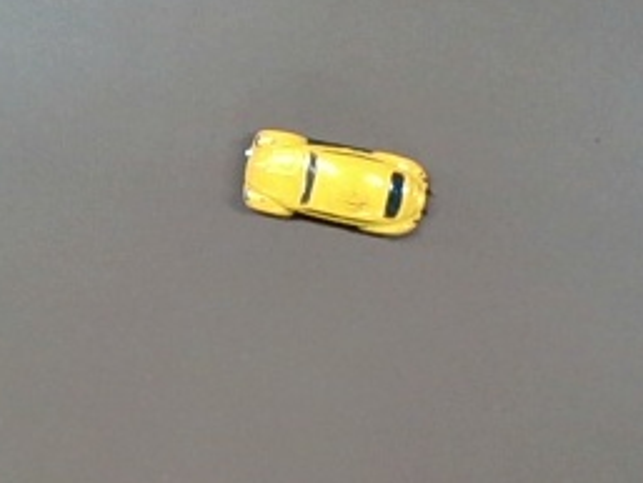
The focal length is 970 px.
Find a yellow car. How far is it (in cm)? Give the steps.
Pixel: (369, 191)
Edges: (246, 167), (426, 199)
Size in pixels = sqrt((426 - 246)^2 + (199 - 167)^2) = 183 px
Actual size ≈ 10.6 cm
Distance = focal length * actual size / size in pixels = 970 * 10.6 / 183 = 56.2 cm
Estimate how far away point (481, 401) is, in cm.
60.1
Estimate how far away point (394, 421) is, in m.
0.605
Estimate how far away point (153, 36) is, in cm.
57.3
